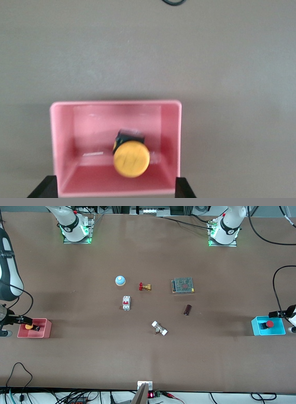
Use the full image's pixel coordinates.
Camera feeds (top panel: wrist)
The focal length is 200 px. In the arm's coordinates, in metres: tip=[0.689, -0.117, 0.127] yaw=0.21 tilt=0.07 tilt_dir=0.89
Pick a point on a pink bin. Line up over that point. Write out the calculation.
Pink bin: pixel (63, 139)
Spot straight below the gripper: (118, 160)
Error right in the image ≈ -0.067 m
Error up in the image ≈ 0.017 m
Image right, in the arm's axes = (cos(yaw), sin(yaw)) = (cos(0.21), sin(0.21)) = (0.978, 0.208)
Image up, in the arm's axes = (-sin(yaw), cos(yaw)) = (-0.208, 0.978)
Move = error right × image right + error up × image up = -0.067 × (0.978, 0.208) + 0.017 × (-0.208, 0.978) = (-0.069, 0.003) m
Target = tip + move = (0.689, -0.117) + (-0.069, 0.003) = (0.620, -0.114) m
Distance to move = √((-0.069)² + 0.003²) = 0.069 m
Lined up to begin with (within 0.02 m)? 0.069 ≥ 0.02, so no
